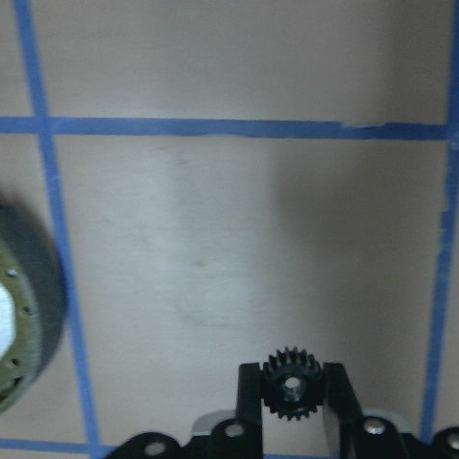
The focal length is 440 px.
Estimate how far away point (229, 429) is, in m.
0.11
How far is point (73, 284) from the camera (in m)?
0.30
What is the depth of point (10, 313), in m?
0.29
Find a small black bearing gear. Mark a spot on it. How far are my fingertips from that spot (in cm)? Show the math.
Where the fingertips would meet: pixel (291, 389), depth ≈ 16.0 cm
Small black bearing gear: pixel (294, 377), depth ≈ 14.8 cm
Ahead = object depth − fingertip depth = 14.8 − 16.0 = -1.2 cm
Right of the fingertips ≈ 0.0 cm
Down from the fingertips ≈ -0.9 cm
Straight-line distance = √(ahead² + right² + down²) = √((-1.2)² + 0.0² + (-0.9)²) = 1.5 cm
